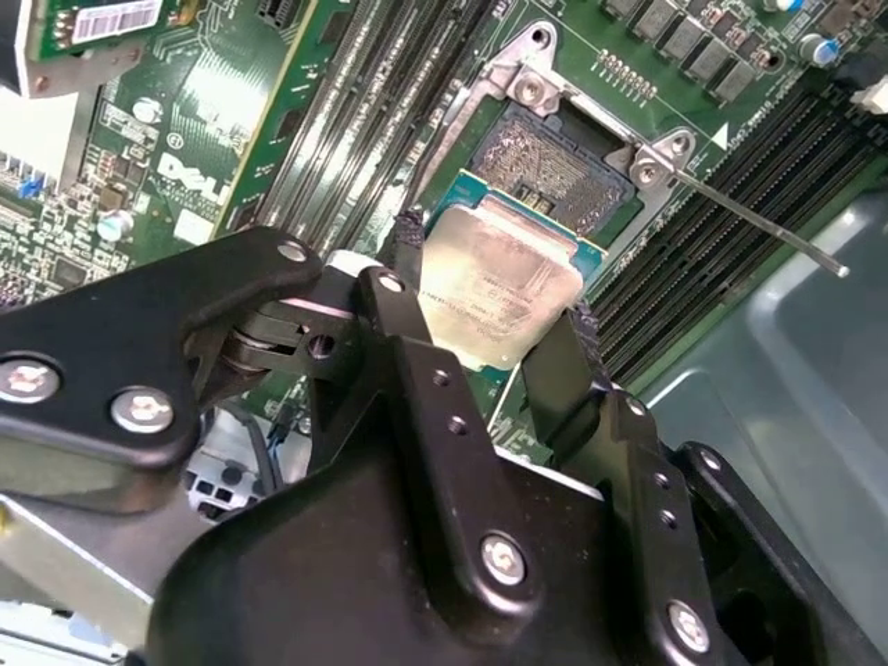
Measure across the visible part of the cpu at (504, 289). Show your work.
Real span ≈ 4.2 cm
Endpoints: (423, 243), (555, 319)
Span in pixels = √((555 - 423)² + (319 - 243)²) = 152 px
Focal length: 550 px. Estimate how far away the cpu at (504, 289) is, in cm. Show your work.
Distance from the camera = focal length × real span / span in pixels = 550 × 4.2 / 152 = 15.2 cm
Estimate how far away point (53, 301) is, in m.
0.068
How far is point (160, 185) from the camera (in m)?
0.188
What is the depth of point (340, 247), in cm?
19.6
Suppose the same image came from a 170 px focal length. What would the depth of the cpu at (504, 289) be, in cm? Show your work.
Distance from the camera = focal length × real span / span in pixels = 170 × 4.2 / 152 = 4.7 cm
